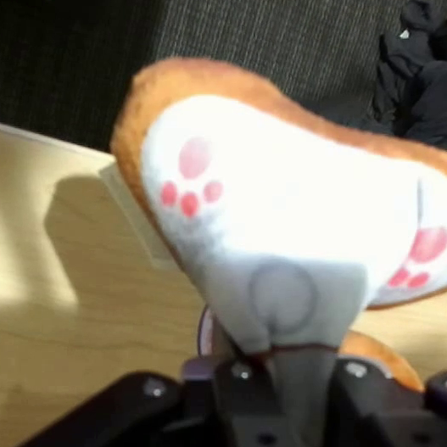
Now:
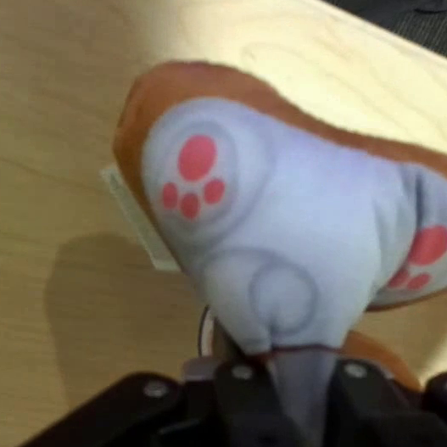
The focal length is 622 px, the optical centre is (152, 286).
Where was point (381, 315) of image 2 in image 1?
hidden
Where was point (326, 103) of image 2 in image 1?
hidden
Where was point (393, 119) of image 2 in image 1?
hidden
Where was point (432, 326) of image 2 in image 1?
hidden
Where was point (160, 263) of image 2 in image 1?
hidden
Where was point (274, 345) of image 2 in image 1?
moved
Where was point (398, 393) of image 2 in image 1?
on the gripper
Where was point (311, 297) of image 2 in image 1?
moved
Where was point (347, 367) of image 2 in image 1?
on the gripper
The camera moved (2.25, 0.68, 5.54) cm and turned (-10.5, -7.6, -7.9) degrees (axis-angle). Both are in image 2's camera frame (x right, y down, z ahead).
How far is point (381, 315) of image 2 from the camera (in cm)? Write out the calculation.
In image 1: hidden, so can't triangulate
Depth ≈ 25.6 cm
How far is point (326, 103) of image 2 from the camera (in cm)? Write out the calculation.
In image 1: hidden, so can't triangulate
Depth ≈ 21.4 cm
